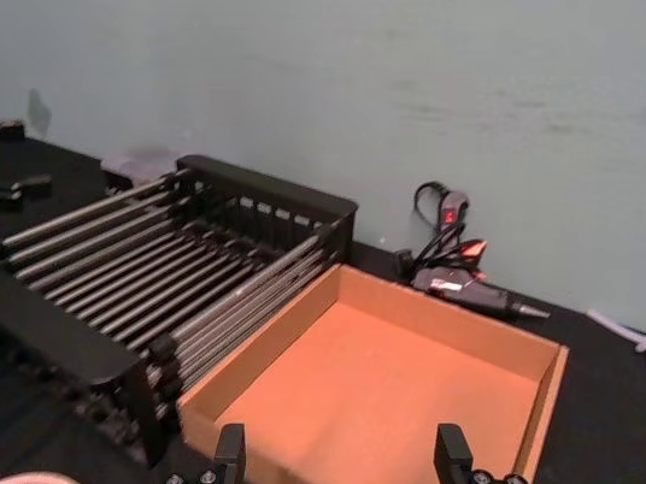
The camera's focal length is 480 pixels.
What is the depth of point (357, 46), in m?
0.446
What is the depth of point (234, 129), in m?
0.581
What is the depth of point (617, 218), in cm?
39.3
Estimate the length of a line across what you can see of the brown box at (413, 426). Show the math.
True size ≈ 20.2 cm
Endpoints: (227, 357), (534, 471)
Size in the image = √((534 − 227)² + (471 − 357)²) = 327 px
